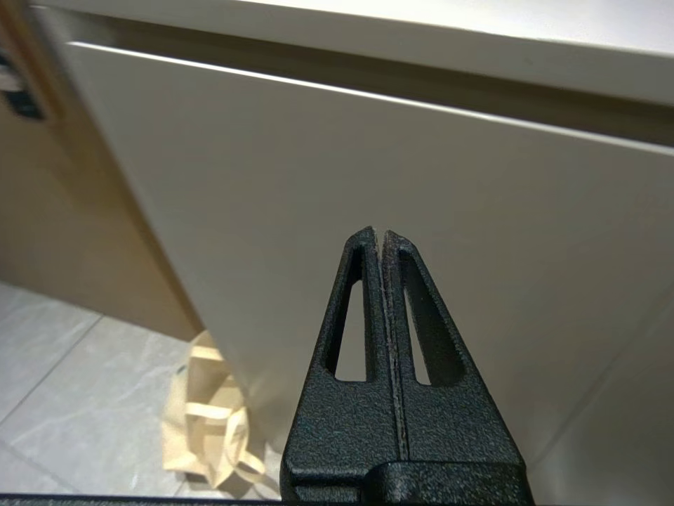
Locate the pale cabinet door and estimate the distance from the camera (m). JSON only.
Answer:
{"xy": [455, 231], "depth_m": 0.368}

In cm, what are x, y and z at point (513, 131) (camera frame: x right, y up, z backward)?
(11.0, 7.6, -28.3)

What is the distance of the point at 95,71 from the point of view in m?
0.437

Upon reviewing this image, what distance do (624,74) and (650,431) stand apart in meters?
0.370

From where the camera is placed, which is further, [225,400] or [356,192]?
[225,400]

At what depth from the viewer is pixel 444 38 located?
267mm

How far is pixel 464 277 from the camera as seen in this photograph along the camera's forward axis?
40.2 centimetres

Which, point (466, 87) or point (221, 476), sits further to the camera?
point (221, 476)

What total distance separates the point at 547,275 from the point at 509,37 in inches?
7.33

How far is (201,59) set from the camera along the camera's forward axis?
37.3cm

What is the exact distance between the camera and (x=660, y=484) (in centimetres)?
49.6

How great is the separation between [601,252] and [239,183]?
0.326 meters

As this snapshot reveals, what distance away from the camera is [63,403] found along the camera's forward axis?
100.9 cm

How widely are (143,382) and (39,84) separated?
70.1 centimetres

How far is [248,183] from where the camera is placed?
1.486ft

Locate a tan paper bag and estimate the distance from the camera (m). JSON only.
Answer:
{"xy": [209, 415], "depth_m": 0.887}

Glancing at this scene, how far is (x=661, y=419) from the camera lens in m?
0.414

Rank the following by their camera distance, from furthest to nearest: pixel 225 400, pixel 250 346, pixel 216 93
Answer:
pixel 225 400 > pixel 250 346 > pixel 216 93

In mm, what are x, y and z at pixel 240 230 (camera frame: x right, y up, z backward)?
(-111, 25, -524)
